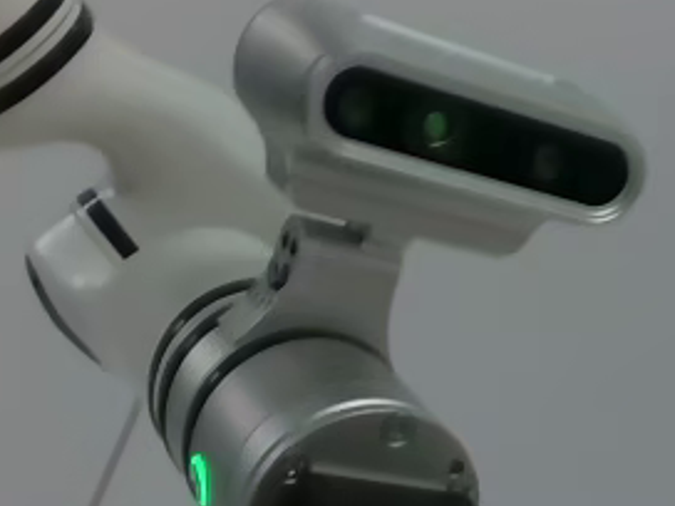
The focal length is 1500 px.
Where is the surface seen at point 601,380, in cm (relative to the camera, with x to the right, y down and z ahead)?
(15.2, 7.3, 85.2)

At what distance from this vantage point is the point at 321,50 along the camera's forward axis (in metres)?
0.312

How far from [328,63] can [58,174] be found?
517 millimetres

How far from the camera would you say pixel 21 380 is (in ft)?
2.648

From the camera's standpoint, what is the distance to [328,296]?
0.359m

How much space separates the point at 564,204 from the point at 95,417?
1.707 ft

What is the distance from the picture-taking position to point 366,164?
318mm

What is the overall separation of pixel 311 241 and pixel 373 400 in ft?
0.134

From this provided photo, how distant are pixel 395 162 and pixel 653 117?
22.01 inches

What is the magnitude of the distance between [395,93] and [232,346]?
8.1 centimetres

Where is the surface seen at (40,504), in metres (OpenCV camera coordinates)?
(-0.157, 0.135, 0.812)

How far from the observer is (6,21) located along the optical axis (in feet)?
1.366

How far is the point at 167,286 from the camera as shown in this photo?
0.414 meters

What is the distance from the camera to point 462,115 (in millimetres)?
320

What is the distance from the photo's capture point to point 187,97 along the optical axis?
0.437m

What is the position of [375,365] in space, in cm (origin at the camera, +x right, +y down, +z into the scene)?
(0.9, 2.7, 35.9)

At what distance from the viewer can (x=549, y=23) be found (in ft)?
2.749

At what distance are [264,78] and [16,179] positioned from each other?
50.1cm
